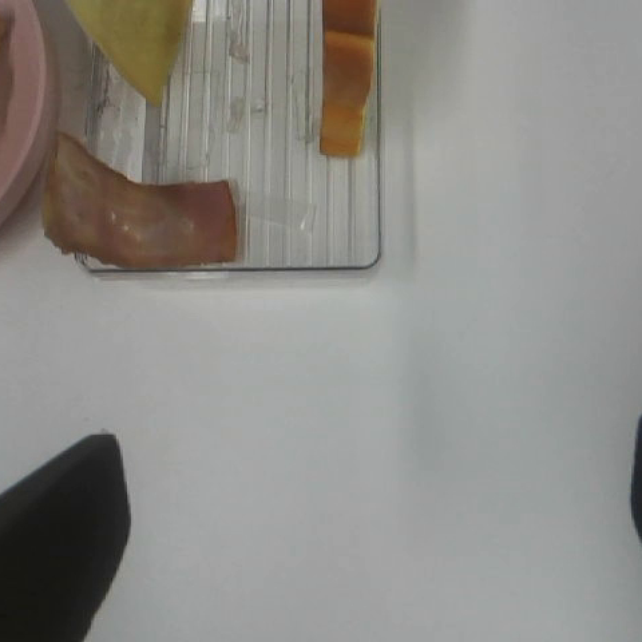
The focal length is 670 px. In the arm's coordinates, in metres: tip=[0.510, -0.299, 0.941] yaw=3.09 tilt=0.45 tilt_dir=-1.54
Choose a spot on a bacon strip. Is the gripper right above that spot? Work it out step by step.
Bacon strip: pixel (134, 226)
Where the gripper would land: (377, 396)
Gap right in the picture ≈ -0.118 m
Gap up in the picture ≈ 0.083 m
Picture right, in the arm's axes = (cos(yaw), sin(yaw)) = (cos(3.09), sin(3.09)) = (-0.999, 0.052)
Picture up, in the arm's axes = (-sin(yaw), cos(yaw)) = (-0.052, -0.999)
Move = gap right · picture right + gap up · picture up = -0.118 · (-0.999, 0.052) + 0.083 · (-0.052, -0.999) = (0.114, -0.089) m
Goal = tip + move = (0.510, -0.299) + (0.114, -0.089) = (0.624, -0.388) m
Distance to move = √(0.114² + (-0.089)²) = 0.145 m
Lined up (within 0.02 m)? 0.145 ≥ 0.02, so no
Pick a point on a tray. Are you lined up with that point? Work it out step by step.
Tray: pixel (234, 119)
Where the gripper would land: (377, 396)
Gap right in the picture ≈ -0.077 m
Gap up in the picture ≈ 0.145 m
Picture right, in the arm's axes = (cos(yaw), sin(yaw)) = (cos(3.09), sin(3.09)) = (-0.999, 0.052)
Picture up, in the arm's axes = (-sin(yaw), cos(yaw)) = (-0.052, -0.999)
Move = gap right · picture right + gap up · picture up = -0.077 · (-0.999, 0.052) + 0.145 · (-0.052, -0.999) = (0.069, -0.149) m
Goal = tip + move = (0.510, -0.299) + (0.069, -0.149) = (0.579, -0.448) m
Distance to move = √(0.069² + (-0.149)²) = 0.164 m
Lined up (within 0.02 m)? 0.164 ≥ 0.02, so no
